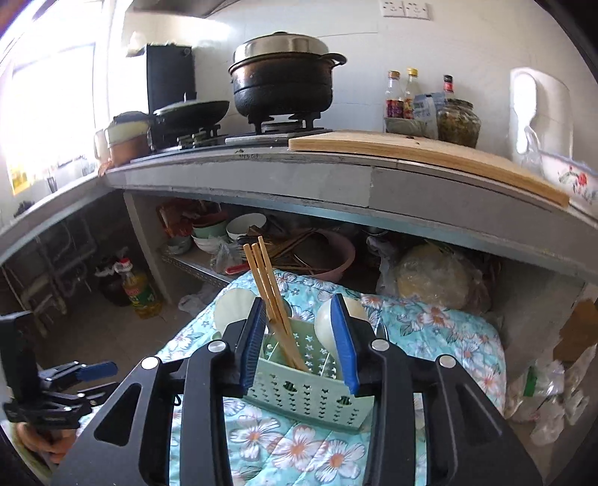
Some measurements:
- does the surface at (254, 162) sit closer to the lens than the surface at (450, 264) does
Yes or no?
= yes
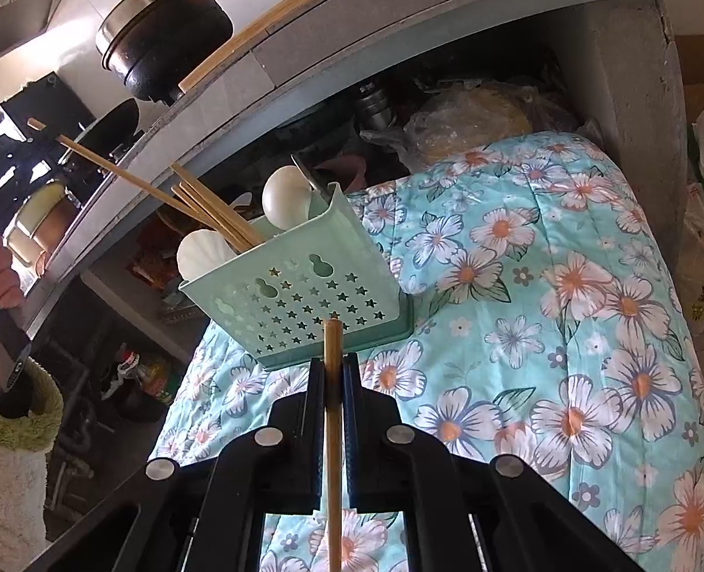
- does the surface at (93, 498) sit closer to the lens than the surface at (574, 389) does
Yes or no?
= no
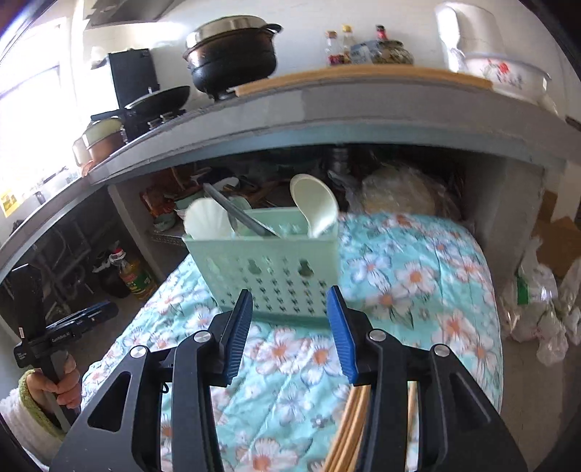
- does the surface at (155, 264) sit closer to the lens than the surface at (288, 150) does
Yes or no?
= no
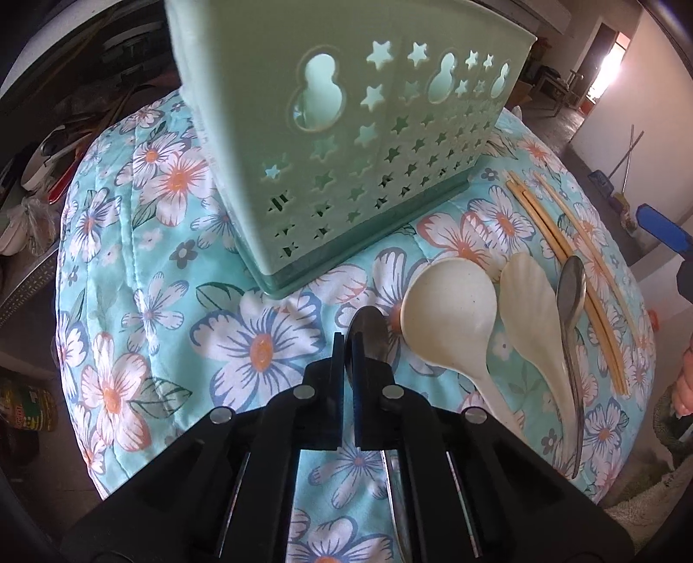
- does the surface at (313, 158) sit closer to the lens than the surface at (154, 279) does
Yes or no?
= yes
